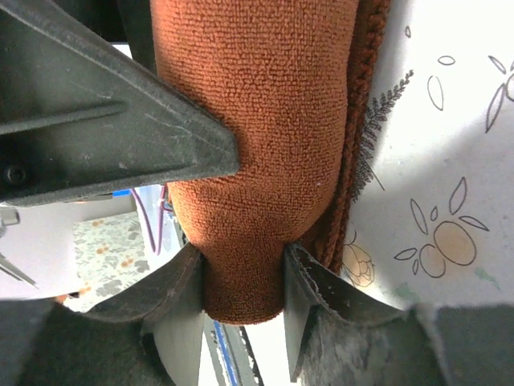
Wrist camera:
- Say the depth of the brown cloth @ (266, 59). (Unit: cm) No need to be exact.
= 9
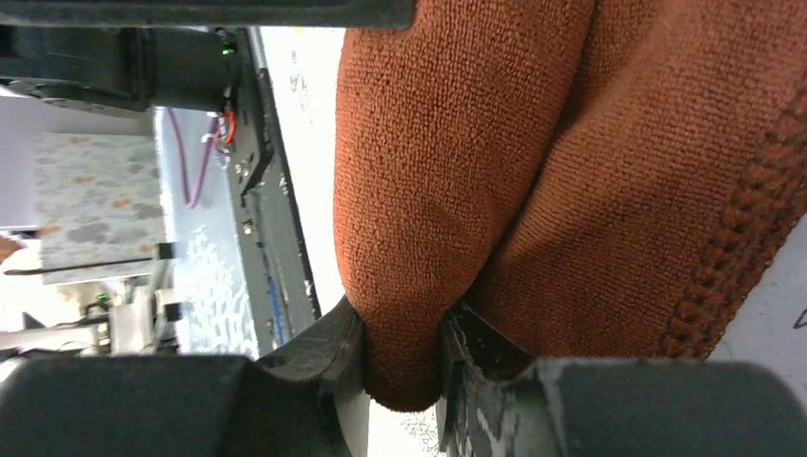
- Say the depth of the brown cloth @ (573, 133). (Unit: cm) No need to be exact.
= 10
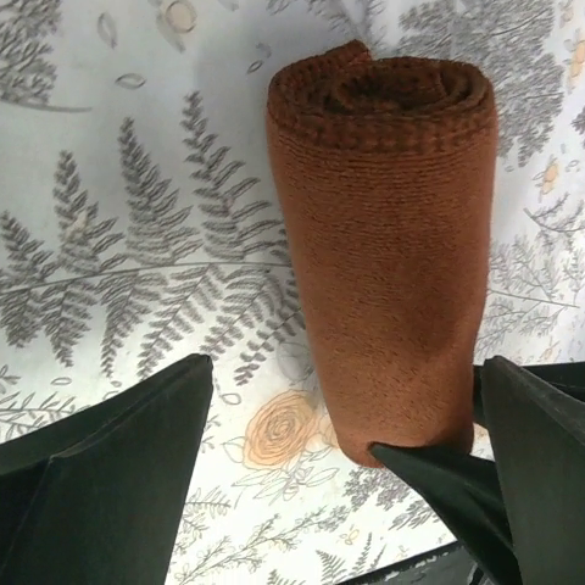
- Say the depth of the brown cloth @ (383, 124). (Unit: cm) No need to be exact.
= 13
